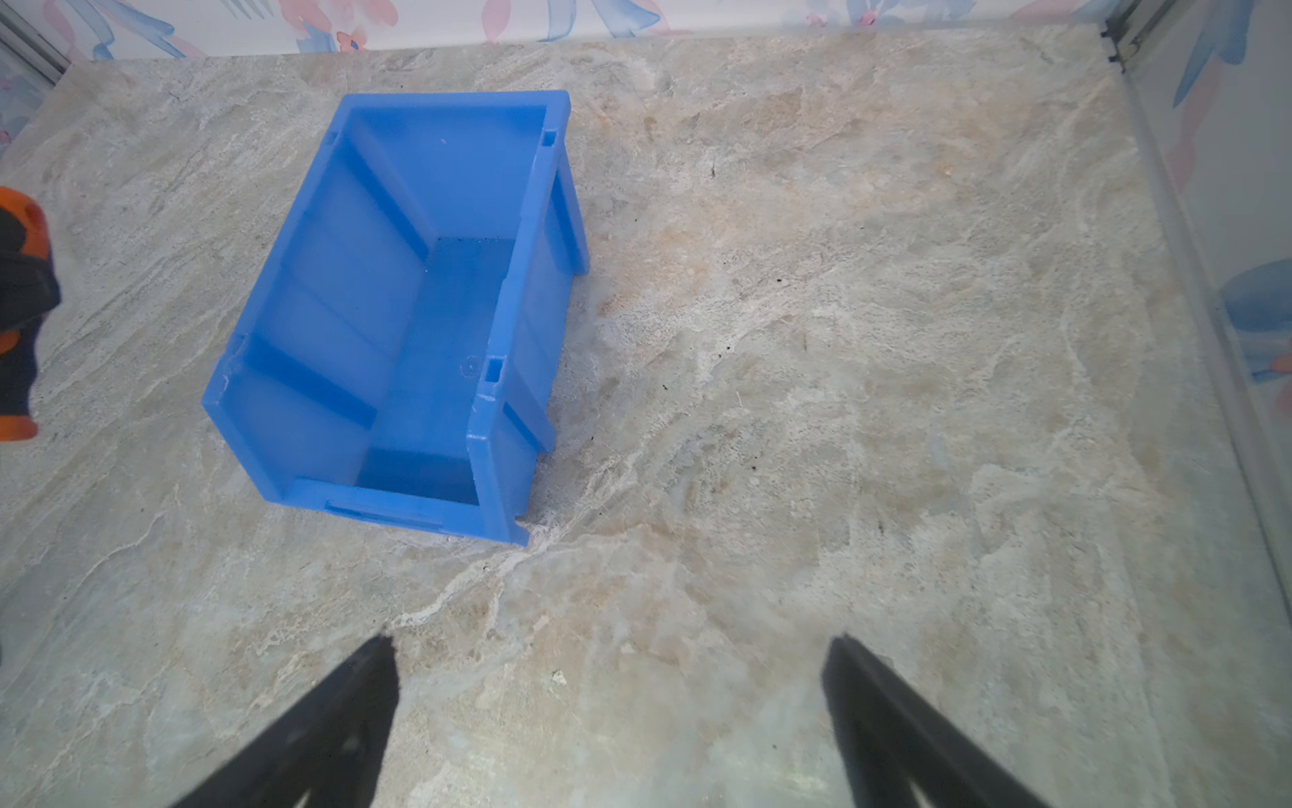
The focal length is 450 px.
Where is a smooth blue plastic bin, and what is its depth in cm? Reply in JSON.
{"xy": [379, 391], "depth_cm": 33.5}
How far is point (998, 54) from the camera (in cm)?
38.0
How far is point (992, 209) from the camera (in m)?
0.332
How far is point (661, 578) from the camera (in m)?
0.276
